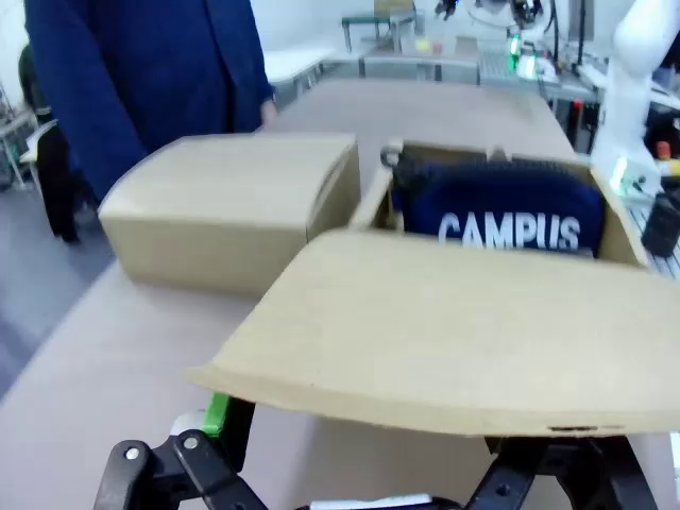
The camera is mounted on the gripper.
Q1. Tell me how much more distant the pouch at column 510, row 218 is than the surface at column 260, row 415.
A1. The range offset of the pouch at column 510, row 218 beyond the surface at column 260, row 415 is 3.1 inches.

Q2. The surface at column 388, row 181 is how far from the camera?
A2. Along the camera's viewing axis, the surface at column 388, row 181 is 13.7 inches out.

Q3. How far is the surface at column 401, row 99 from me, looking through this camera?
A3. Along the camera's viewing axis, the surface at column 401, row 99 is 31.8 inches out.

